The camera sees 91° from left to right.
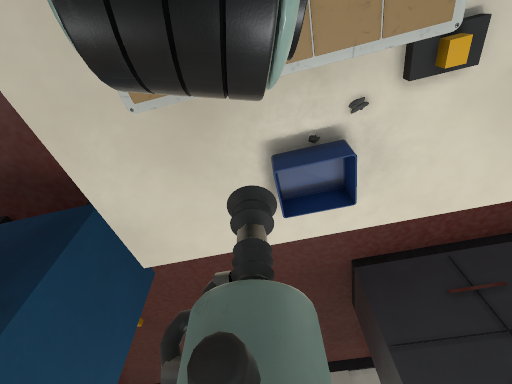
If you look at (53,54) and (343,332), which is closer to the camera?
(53,54)

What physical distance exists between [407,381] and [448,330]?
1.407 feet

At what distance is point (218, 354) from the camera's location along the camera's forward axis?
4.5 cm

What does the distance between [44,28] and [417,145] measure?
88.5cm

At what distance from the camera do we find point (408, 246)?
6.725 feet

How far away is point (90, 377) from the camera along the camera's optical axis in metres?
1.213

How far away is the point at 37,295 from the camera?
41.37 inches

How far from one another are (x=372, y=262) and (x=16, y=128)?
254.0cm

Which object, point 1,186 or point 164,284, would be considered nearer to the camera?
point 1,186

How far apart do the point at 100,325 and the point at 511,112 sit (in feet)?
6.088

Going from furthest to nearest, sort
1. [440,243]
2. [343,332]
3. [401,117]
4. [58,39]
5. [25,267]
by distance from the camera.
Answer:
1. [343,332]
2. [440,243]
3. [25,267]
4. [401,117]
5. [58,39]

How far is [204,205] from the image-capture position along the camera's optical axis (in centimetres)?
76.8

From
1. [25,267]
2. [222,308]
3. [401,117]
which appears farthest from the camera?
[25,267]

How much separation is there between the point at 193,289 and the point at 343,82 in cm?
222.7

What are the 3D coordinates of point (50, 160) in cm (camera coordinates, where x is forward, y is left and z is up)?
(149.2, 122.0, 18.7)

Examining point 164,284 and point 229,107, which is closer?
point 229,107

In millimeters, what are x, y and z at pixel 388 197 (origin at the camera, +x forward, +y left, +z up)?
(772, -407, -17)

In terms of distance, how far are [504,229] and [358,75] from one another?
2.283 meters

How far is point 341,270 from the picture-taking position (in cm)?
221.3

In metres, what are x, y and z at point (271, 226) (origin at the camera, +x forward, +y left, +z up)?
(0.114, -0.007, -0.016)

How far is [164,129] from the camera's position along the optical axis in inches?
24.47

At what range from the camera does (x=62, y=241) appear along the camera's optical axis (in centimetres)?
127.3

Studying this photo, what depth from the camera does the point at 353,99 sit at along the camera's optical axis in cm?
59.2
